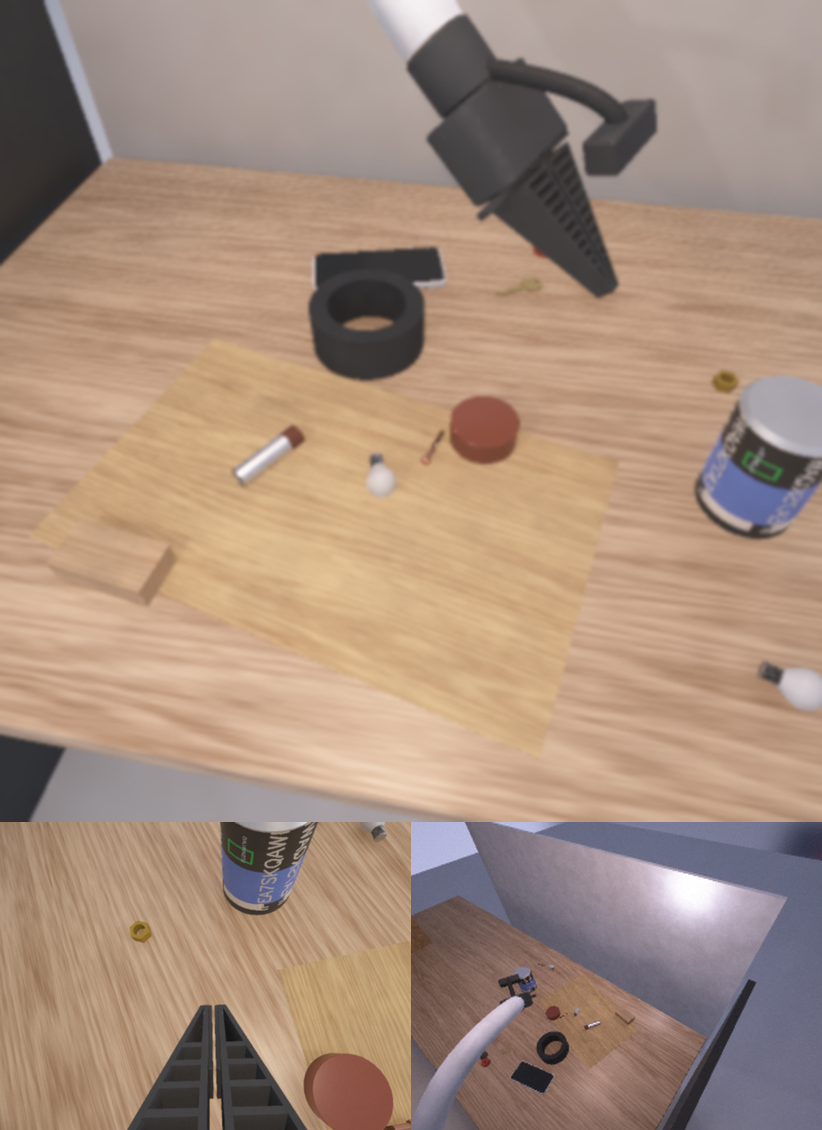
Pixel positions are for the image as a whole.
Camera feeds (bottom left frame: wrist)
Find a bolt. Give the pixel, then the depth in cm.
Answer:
(401, 1128), 17.9 cm

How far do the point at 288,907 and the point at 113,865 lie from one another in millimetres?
213

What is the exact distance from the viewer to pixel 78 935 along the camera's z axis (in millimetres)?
267

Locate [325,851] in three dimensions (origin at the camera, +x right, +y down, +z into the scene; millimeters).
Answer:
(138, -144, 268)

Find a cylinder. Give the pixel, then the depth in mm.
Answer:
[349,1095], 175 mm

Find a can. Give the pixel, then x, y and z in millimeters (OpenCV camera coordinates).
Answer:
[263,853], at (42, -88, 168)

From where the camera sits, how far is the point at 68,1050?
0.758 feet

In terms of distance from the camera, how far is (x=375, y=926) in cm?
23.6

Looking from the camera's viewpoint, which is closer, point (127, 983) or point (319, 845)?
point (127, 983)

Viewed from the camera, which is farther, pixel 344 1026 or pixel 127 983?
pixel 127 983

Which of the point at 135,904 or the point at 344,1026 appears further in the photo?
the point at 135,904

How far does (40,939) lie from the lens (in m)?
0.270

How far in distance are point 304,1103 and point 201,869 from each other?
261mm

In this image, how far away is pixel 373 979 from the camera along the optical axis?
0.722 feet

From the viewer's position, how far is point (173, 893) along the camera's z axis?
27.1cm

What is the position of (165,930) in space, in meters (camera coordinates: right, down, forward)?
(-0.043, -0.050, 0.258)

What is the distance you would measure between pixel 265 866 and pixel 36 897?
268 millimetres

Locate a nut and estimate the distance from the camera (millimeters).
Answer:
(137,928), 257 millimeters

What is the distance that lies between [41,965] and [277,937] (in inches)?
9.94

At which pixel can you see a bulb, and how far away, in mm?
(374, 822), 250 mm

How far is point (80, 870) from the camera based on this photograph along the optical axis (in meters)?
0.293

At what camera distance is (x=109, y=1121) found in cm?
20.9
